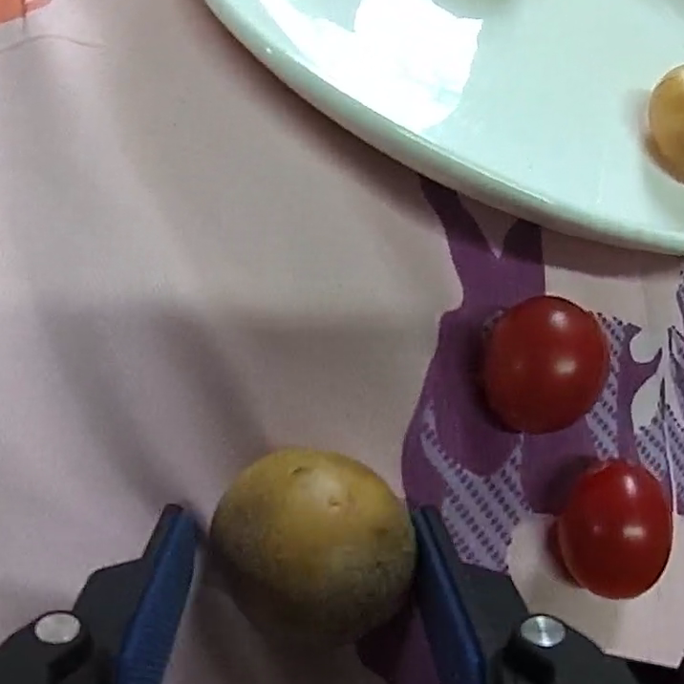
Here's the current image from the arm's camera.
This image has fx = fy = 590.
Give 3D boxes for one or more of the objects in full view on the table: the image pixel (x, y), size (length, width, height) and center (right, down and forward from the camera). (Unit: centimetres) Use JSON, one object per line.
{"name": "red cherry tomato", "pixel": [613, 532], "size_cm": [2.9, 2.7, 2.4], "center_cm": [6.1, 4.4, 12.3]}
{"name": "red cherry tomato", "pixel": [545, 361], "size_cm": [2.8, 2.8, 2.3], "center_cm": [4.5, 0.7, 13.3]}

